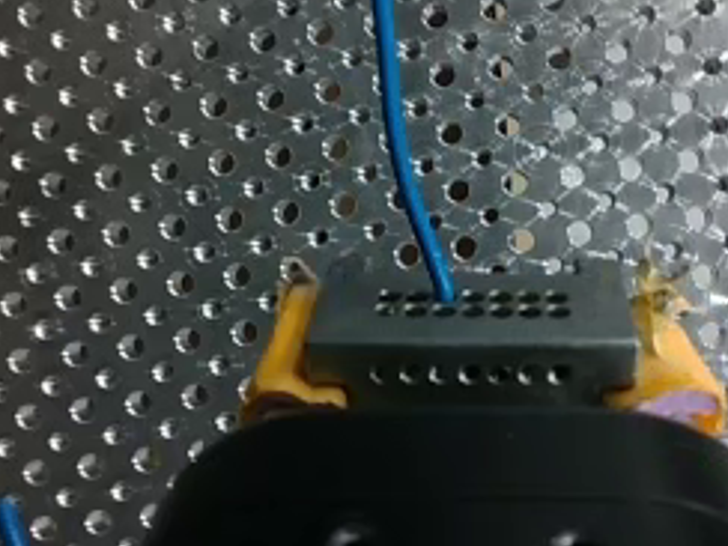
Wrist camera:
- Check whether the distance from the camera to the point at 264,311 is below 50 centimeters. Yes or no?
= Yes
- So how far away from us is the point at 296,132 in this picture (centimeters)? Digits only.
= 32.5
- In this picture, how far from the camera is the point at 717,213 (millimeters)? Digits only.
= 306
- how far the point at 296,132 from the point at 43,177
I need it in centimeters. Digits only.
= 9.3
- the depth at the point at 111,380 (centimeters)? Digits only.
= 33.9
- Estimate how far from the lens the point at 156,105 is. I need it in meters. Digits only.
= 0.337
